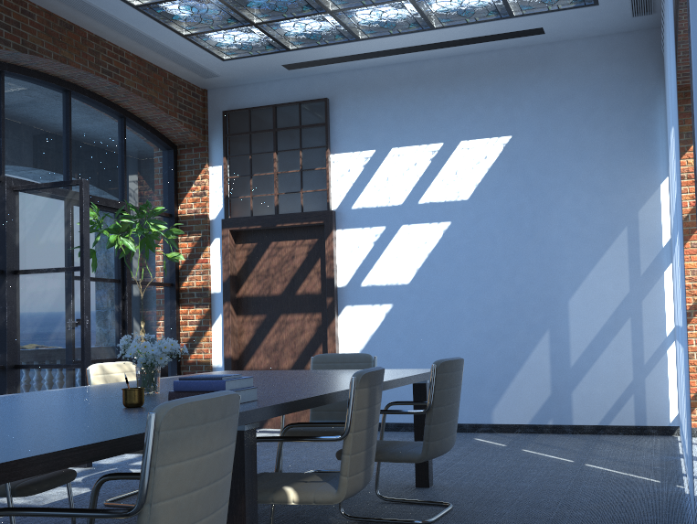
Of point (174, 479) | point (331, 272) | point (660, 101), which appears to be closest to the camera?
point (174, 479)

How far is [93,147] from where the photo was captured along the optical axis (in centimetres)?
854

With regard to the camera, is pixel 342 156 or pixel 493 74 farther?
pixel 342 156

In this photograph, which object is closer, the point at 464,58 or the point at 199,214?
the point at 464,58

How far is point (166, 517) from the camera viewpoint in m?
2.19

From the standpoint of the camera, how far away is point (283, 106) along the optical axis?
9.37 metres

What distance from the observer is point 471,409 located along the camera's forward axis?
8.37 meters

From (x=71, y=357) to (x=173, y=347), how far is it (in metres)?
3.41

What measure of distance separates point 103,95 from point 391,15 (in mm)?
3136

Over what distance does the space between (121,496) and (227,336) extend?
3943mm

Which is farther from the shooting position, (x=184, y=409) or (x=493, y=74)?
(x=493, y=74)

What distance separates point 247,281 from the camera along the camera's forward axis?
950cm

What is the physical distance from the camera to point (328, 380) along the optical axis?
4694 millimetres

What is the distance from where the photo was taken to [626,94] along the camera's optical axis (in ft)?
26.3

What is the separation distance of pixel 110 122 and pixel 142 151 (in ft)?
1.95

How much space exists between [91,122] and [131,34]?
111cm

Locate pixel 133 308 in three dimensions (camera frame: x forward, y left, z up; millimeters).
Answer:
(8995, 2353, -516)

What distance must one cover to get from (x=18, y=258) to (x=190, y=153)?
2.94m

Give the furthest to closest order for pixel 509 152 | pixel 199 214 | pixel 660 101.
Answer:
pixel 199 214, pixel 509 152, pixel 660 101

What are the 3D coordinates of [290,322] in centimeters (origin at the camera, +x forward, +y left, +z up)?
(926, 65, -69)

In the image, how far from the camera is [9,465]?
194cm

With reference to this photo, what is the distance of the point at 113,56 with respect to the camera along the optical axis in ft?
27.0

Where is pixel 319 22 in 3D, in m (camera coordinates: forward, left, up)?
(7.78, 0.27, 2.26)
